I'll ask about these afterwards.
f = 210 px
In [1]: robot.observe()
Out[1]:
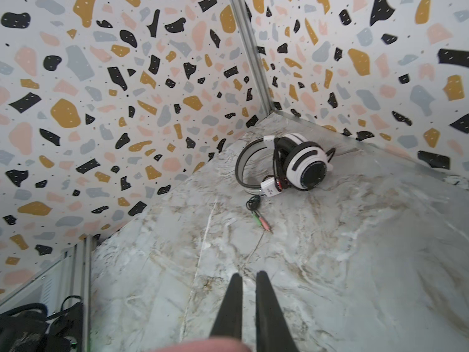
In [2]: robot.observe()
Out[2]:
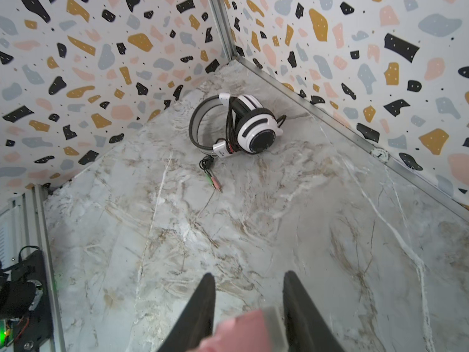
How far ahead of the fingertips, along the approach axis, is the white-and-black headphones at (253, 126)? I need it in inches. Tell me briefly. Around 14.5 inches to go.
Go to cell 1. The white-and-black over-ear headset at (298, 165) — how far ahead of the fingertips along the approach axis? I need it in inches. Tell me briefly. Roughly 12.7 inches.
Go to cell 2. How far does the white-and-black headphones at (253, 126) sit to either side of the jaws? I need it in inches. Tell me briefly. 0.5 inches right, roughly.
